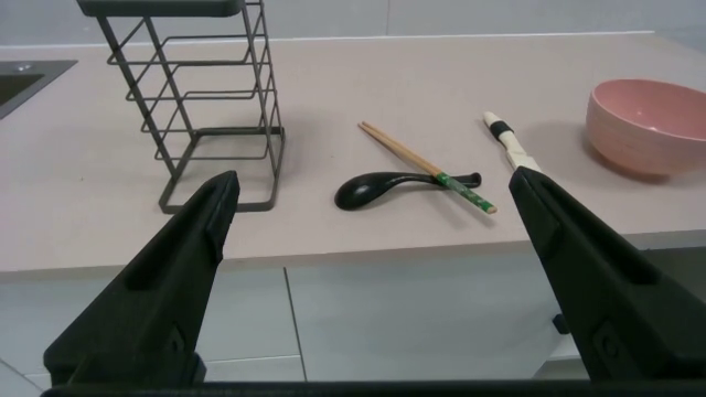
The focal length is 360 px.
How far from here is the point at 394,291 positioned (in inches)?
15.70

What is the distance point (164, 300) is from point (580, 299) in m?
0.099

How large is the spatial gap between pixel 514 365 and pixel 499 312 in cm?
18.6

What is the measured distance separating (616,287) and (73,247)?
419 mm

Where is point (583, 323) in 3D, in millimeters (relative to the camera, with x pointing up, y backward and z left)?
(-31, -90, -59)

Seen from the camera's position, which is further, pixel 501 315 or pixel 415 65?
pixel 415 65

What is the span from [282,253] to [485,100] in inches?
16.40

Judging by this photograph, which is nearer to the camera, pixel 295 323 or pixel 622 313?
pixel 622 313

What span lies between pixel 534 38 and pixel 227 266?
0.833 meters

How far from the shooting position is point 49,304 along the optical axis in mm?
375

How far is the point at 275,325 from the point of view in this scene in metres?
0.433

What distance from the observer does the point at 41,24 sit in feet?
2.443

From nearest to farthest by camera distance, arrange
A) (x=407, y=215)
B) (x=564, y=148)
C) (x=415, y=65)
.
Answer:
(x=407, y=215) → (x=564, y=148) → (x=415, y=65)

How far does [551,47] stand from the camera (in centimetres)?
76.2

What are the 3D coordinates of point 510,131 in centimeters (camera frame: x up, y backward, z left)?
(9.2, -47.1, -20.9)

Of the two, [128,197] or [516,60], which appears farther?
[516,60]

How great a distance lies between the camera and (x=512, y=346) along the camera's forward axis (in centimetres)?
52.1

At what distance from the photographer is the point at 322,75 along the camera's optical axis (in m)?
0.639

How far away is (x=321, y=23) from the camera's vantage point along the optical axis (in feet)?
2.530

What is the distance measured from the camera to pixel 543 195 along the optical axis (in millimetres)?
109

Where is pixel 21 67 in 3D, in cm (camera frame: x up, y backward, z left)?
(25.2, -68.1, 62.0)

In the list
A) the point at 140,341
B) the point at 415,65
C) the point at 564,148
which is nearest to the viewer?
the point at 140,341

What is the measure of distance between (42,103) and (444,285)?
2.163 feet
